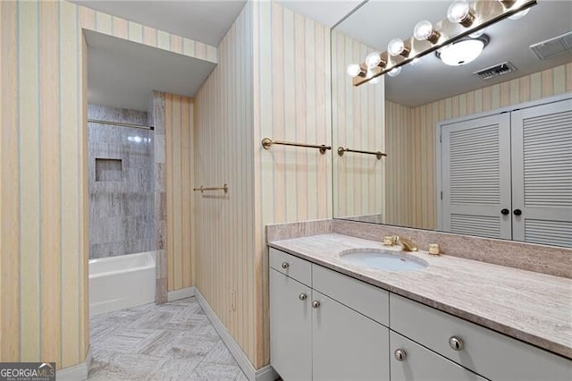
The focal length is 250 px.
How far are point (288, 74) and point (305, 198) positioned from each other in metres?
0.83

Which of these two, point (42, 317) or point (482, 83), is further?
point (42, 317)

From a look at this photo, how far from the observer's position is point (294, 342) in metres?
1.32

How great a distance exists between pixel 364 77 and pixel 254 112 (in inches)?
32.2

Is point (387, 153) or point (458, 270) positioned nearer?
point (458, 270)

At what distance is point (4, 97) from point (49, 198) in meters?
0.62

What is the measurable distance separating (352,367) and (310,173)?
112 cm

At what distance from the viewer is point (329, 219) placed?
1.82 m

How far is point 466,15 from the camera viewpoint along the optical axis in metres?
1.14

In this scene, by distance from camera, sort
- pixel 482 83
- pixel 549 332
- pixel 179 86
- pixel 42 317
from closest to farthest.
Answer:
pixel 549 332, pixel 482 83, pixel 42 317, pixel 179 86

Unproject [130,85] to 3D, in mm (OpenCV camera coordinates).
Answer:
(-1594, -1073, 2549)

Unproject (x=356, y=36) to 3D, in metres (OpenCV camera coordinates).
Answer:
(0.49, -1.07, 1.73)

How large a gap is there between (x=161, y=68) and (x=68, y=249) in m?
1.60

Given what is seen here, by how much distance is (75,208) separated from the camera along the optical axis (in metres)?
1.61

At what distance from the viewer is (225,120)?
1935mm

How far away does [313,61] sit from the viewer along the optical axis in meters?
1.76

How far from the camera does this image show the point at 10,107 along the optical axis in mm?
1455

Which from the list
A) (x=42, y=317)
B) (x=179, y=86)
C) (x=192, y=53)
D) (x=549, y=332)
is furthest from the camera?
(x=179, y=86)

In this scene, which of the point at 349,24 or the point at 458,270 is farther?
the point at 349,24

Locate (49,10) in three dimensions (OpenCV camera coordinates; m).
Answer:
(-1.48, -1.12, 1.56)

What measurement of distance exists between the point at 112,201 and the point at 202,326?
6.86ft

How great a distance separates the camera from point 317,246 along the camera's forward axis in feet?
4.63

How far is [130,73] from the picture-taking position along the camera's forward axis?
7.50ft
